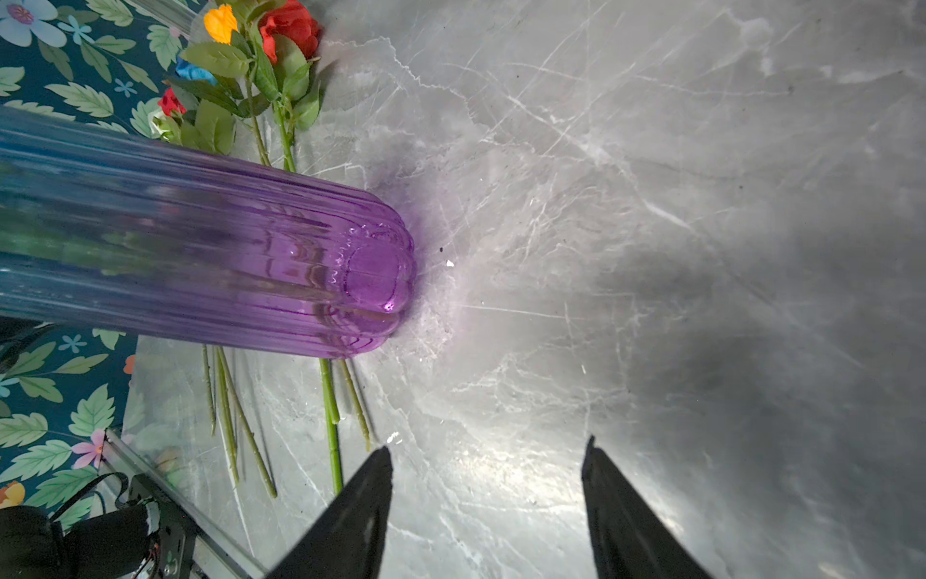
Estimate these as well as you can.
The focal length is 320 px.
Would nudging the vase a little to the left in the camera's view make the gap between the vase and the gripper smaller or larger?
larger
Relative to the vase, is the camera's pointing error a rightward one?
yes
